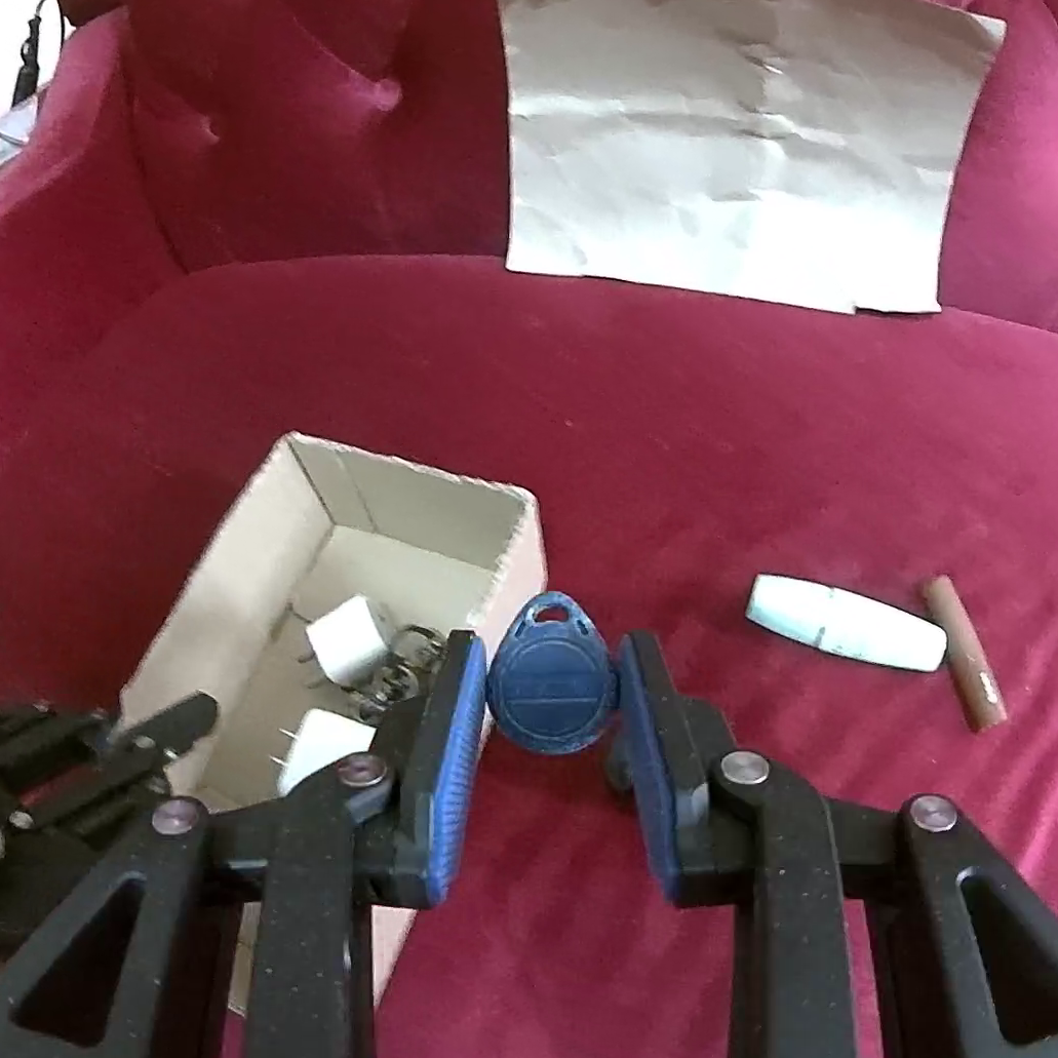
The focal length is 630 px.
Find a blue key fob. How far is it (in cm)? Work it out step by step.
Position in the image: (550, 689)
Opposite edges: (518, 744), (591, 622)
Apparent size = sqrt((591 - 518)^2 + (744 - 622)^2) = 142 px
Real size ≈ 2.9 cm
Distance = focal length * real size / apparent size = 630 * 2.9 / 142 = 12.9 cm
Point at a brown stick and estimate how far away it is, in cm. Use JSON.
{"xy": [966, 661], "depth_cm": 22.5}
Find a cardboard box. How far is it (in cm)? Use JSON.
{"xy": [334, 521], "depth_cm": 30.9}
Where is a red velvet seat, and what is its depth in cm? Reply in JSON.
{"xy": [276, 86], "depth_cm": 41.1}
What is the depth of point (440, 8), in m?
0.348
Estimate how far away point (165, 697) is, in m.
0.209
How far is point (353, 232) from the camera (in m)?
0.490
